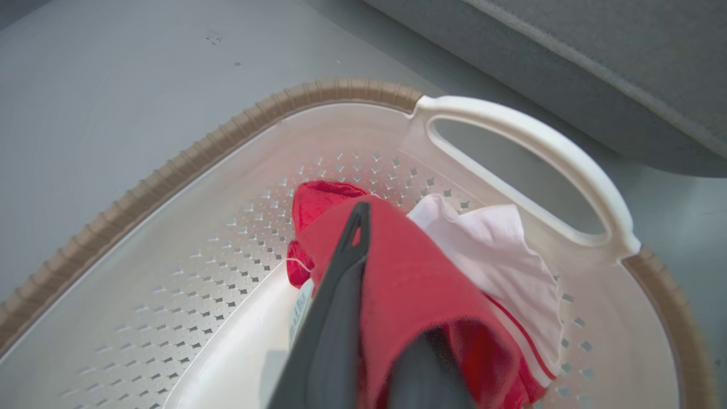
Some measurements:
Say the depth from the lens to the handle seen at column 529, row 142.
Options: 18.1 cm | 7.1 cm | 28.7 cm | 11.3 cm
11.3 cm

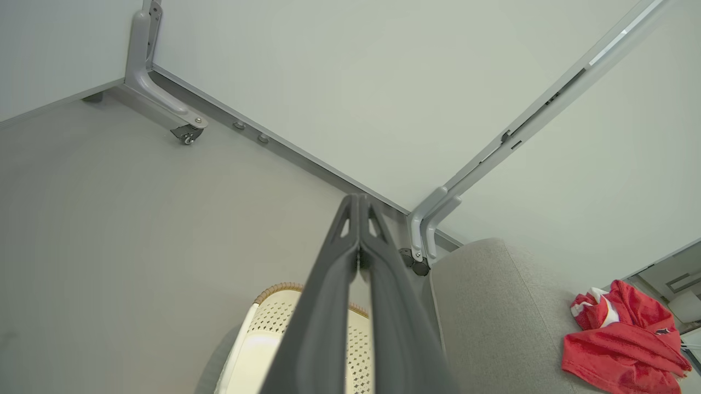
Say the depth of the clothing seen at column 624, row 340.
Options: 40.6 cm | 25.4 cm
40.6 cm

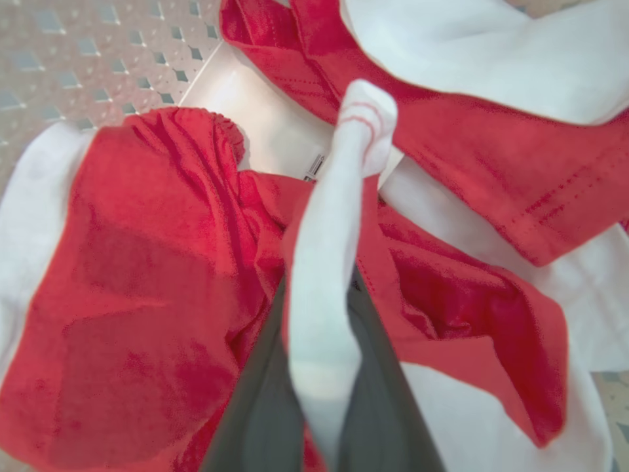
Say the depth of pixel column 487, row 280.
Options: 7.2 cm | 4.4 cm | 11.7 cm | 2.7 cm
11.7 cm

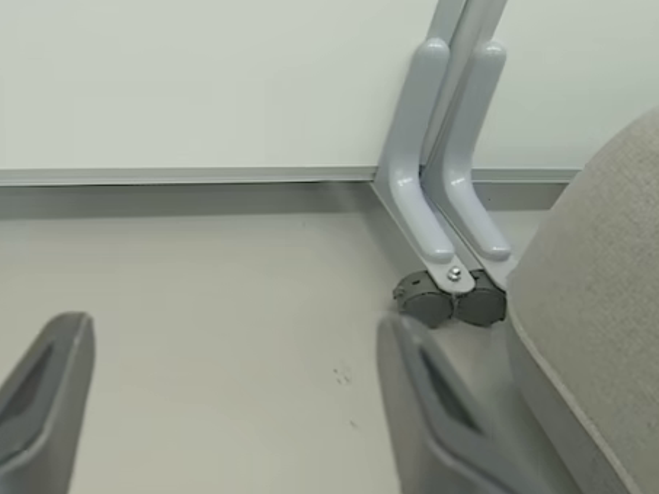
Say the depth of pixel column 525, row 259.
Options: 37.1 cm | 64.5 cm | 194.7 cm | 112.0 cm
64.5 cm

